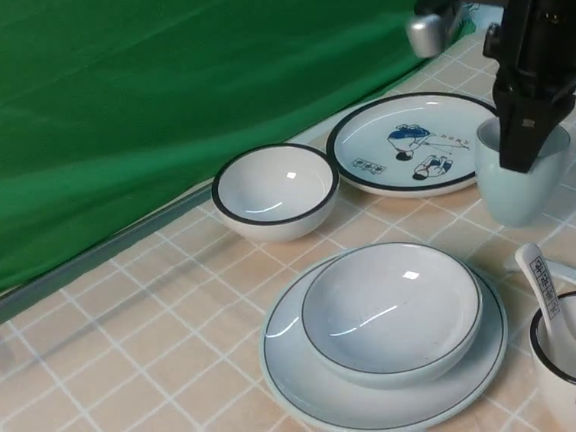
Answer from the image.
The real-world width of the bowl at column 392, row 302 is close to 0.13 m.
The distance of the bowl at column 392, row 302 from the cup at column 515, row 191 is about 0.13 m.
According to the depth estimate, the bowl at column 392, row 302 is 0.54 m from the camera.
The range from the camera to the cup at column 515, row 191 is 0.53 m.
